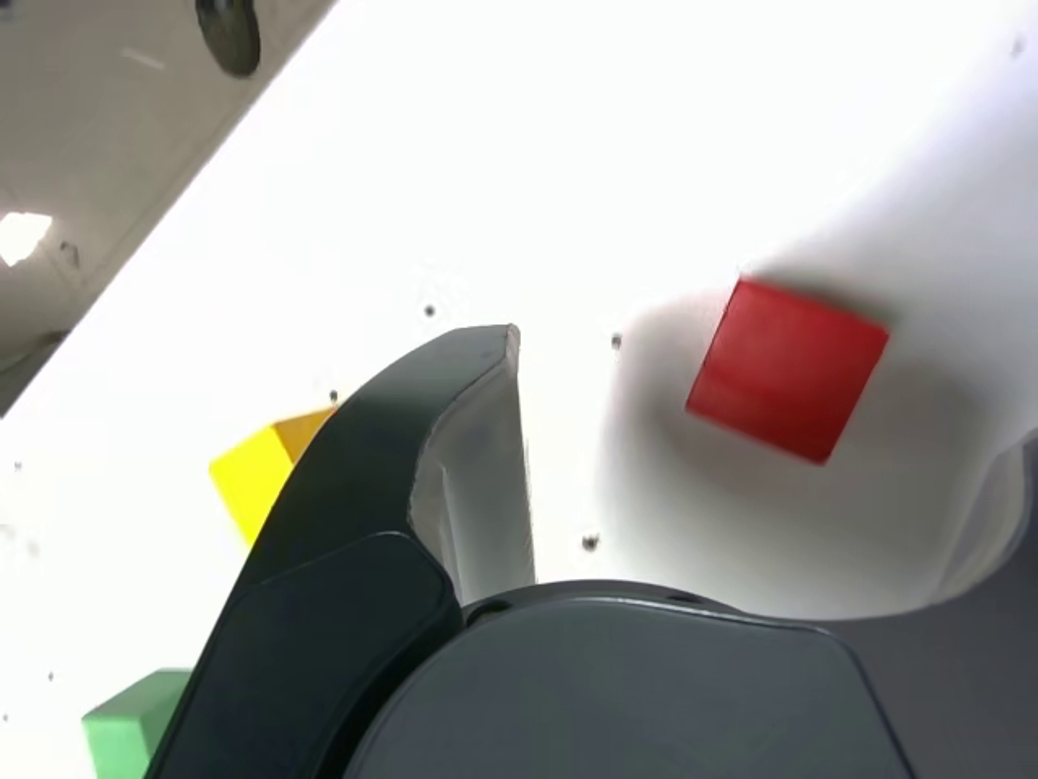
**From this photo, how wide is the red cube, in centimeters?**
It's about 4.2 cm across.

